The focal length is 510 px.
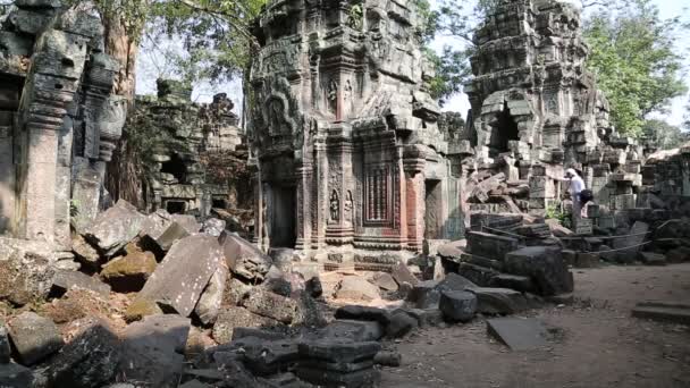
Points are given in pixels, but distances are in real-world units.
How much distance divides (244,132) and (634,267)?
1965cm

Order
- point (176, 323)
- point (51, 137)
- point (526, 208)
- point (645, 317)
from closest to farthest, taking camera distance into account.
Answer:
point (176, 323) → point (51, 137) → point (645, 317) → point (526, 208)

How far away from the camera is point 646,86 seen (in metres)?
31.8

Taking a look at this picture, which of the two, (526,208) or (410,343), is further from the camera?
(526,208)

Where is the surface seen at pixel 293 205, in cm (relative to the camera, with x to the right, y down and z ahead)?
(-130, 30, 1279)

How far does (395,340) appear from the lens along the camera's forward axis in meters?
5.49

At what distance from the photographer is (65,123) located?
546 cm

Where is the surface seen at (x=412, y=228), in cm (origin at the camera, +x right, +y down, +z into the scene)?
(138, 71, 1034)

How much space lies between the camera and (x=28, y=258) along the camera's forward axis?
4.38m

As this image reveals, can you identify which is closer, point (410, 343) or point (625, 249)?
point (410, 343)

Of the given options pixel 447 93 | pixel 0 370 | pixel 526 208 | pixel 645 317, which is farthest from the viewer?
pixel 447 93

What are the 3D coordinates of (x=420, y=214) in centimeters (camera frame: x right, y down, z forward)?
(154, 43, 1038)

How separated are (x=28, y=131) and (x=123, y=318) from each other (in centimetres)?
205

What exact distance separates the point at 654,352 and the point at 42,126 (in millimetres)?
6237

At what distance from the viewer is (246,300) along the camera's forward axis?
5.51m

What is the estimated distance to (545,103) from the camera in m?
21.1

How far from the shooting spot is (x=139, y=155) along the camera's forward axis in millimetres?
13062

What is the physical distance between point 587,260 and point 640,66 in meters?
25.5

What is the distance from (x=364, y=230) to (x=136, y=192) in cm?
507

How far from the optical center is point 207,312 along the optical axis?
5035 mm

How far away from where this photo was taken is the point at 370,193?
35.7 feet

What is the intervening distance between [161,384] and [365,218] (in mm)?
7692

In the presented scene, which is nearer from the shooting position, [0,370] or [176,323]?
[0,370]
